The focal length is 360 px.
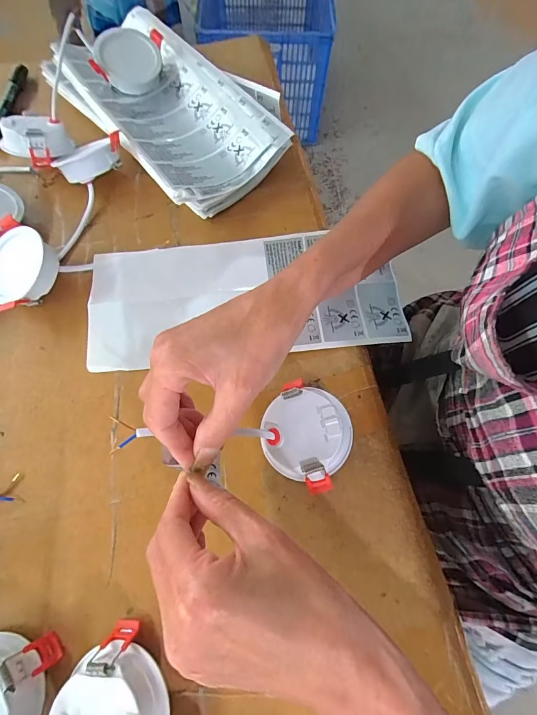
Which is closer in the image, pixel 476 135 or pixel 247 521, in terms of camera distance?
pixel 247 521

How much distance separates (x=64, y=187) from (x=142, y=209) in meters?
0.10

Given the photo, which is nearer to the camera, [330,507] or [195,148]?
[330,507]

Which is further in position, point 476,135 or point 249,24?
point 249,24

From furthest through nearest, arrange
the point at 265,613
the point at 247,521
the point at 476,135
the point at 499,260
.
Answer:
the point at 476,135 → the point at 499,260 → the point at 247,521 → the point at 265,613

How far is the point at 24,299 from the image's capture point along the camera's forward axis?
0.32 meters

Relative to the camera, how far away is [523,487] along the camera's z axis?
21.0 cm

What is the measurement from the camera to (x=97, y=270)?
1.147ft

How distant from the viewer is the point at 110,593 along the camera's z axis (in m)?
0.26

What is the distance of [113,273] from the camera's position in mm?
346

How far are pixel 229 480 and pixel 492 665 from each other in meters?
0.33

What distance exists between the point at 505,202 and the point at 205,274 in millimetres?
248

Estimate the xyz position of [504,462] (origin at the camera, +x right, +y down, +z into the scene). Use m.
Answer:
(0.145, 0.064, 0.224)

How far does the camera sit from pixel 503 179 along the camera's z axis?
228 millimetres

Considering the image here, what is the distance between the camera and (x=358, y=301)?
0.35 m

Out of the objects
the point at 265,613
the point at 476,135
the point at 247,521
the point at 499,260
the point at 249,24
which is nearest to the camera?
the point at 265,613

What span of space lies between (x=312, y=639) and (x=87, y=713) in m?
0.16

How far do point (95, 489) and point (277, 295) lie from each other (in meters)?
0.21

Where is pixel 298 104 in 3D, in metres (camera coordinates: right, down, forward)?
(0.121, -1.032, 1.451)

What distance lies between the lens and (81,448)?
0.966 ft

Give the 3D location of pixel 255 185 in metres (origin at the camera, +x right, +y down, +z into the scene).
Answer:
(-0.014, -0.186, 0.386)

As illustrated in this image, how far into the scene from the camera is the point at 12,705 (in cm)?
21.3

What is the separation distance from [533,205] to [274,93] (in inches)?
11.79
